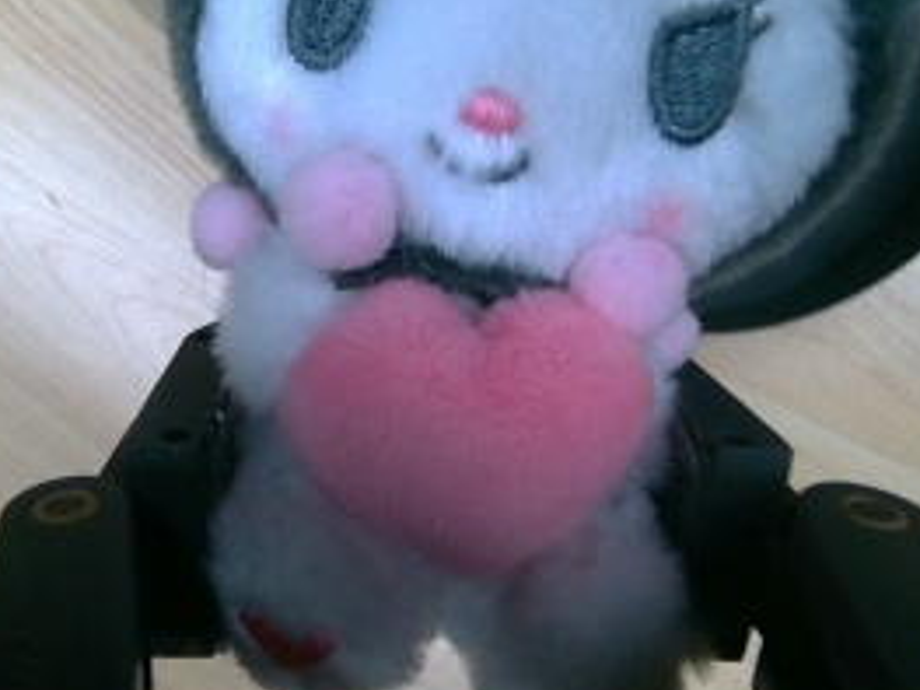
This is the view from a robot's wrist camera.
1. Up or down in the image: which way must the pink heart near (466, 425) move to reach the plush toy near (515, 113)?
up
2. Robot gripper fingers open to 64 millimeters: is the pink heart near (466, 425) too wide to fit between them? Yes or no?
No
